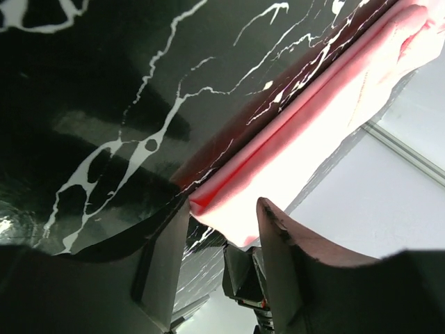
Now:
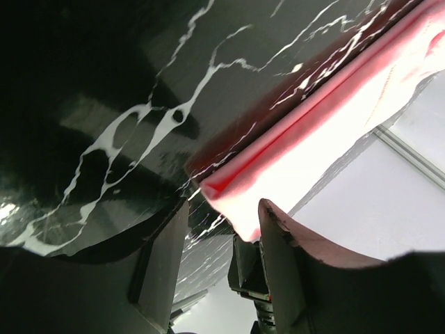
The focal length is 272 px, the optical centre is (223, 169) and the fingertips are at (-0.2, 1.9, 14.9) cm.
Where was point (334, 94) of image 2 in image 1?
[309, 104]
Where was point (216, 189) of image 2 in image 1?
[201, 205]
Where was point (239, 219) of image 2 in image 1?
[229, 228]
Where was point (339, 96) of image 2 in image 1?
[314, 106]
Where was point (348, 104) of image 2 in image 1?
[324, 113]
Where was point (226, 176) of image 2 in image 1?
[209, 191]
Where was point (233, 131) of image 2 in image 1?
[211, 149]
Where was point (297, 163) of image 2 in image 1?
[281, 170]
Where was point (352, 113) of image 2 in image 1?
[331, 119]
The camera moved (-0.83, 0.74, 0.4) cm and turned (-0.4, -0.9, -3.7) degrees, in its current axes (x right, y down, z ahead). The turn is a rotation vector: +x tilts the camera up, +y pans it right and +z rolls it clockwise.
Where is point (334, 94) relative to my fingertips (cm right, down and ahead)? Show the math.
Match in image 1: (309, 104)
Lens distortion: small
Without the rotation = (309, 104) rotated by (0.4, 0.9, 3.7) degrees = (318, 108)
Disparity in x = 318 - 334 = -16 px
Pixels from centre = 318 - 223 = 95 px
Depth = (focal length * move right - pixels from centre * move ahead) / disparity = (272 * (-0.83) - 95 * 0.4) / (-16) = (-225.76 - 38) / (-16) = -263.76 / (-16) = 16.5 cm
Right of the camera = (x - centre x) * depth / focal length = (334 - 223) * 16.5 / 272 = 6.7 cm
Down from the camera = (y - centre y) * depth / focal length = (94 - 169) * 16.5 / 272 = -4.5 cm
From the fingertips = (right, down, depth) - fingertips = (6.7, -4.5, 16.5) - (-0.2, 1.9, 14.9) = (6.9, -6.4, 1.6) cm
Between the fingers? no
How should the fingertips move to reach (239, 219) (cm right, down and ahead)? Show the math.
Match in image 1: (229, 228)
Lens distortion: small
Without the rotation = (229, 228) rotated by (0.4, 0.9, 3.7) degrees = (230, 226)
Disparity in x = 230 - 239 = -9 px, too small to triangulate
Depth by eye: about 21.9 cm
Right of the camera = (x - centre x) * depth / focal length = (239 - 223) * 21.9 / 272 = 1.3 cm
Down from the camera = (y - centre y) * depth / focal length = (219 - 169) * 21.9 / 272 = 4.0 cm
From the fingertips = (right, down, depth) - fingertips = (1.3, 4.0, 21.9) - (-0.2, 1.9, 14.9) = (1.5, 2.1, 7.0) cm
Between the fingers? no
